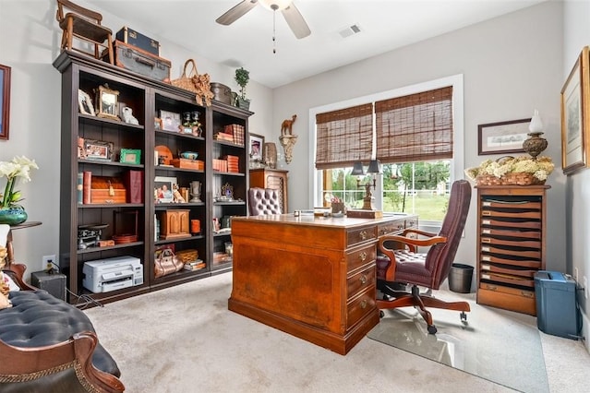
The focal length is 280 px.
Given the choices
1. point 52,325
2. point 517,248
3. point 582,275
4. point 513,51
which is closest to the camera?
point 52,325

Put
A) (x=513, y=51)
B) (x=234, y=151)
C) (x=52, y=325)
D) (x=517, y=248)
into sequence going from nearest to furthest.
(x=52, y=325)
(x=517, y=248)
(x=513, y=51)
(x=234, y=151)

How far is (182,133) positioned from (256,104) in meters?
1.94

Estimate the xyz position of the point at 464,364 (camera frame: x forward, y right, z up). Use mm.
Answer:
(1758, 1056, -1048)

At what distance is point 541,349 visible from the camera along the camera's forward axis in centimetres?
197

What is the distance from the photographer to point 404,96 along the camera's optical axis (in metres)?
3.85

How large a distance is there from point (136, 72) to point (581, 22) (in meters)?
3.99

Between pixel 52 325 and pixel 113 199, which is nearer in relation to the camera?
pixel 52 325

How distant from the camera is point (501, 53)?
319 cm

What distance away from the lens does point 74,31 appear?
277cm

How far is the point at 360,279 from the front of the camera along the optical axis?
2.07 m

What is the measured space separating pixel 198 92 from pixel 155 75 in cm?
51

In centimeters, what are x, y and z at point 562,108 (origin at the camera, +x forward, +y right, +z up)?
(272, 257, 85)

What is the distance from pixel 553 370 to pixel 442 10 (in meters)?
3.40

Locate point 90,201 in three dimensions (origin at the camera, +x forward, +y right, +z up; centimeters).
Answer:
(276, -200, -5)

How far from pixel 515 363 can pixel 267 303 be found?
171 cm

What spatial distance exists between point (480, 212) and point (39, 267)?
4283mm

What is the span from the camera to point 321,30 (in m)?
3.48

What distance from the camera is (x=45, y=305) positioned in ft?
4.76

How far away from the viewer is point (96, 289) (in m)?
2.69

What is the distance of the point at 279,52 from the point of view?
4.01m

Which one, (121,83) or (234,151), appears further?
(234,151)

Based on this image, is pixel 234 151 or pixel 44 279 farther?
pixel 234 151
